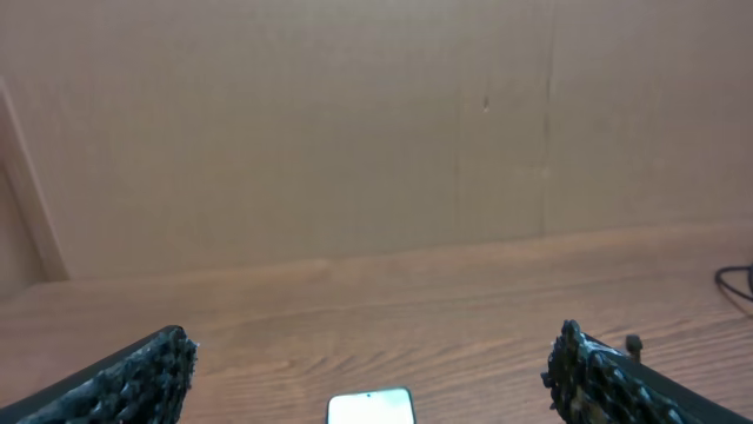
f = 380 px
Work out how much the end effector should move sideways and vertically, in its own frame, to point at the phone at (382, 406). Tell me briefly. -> Shift 1 centimeter to the right and 23 centimeters down.
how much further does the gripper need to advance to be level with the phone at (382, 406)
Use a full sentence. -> The approach-axis offset between the TCP and the phone at (382, 406) is 15 centimeters.
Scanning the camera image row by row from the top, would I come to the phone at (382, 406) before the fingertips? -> No.
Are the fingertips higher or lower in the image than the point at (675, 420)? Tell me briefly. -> The fingertips are higher in the image.
